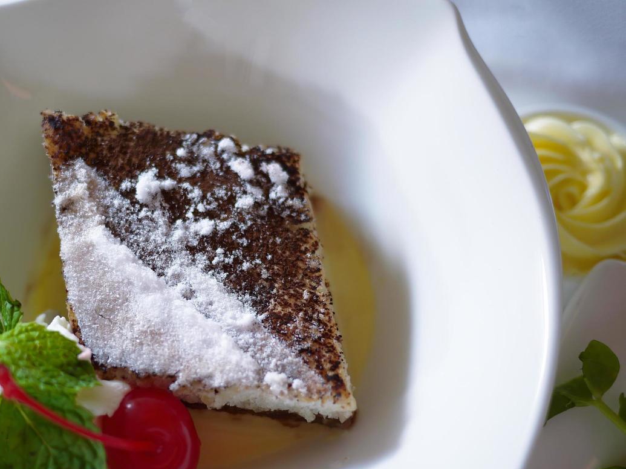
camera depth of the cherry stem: 18.2 centimeters
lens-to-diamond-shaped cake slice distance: 20.9 centimeters
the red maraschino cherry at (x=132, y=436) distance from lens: 19.6 centimeters
